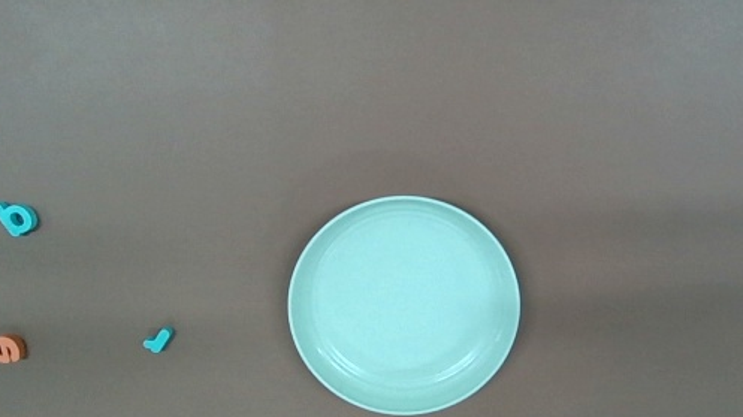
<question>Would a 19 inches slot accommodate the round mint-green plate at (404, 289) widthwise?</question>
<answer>Yes</answer>
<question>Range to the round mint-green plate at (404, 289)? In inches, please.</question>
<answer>20.1 inches</answer>
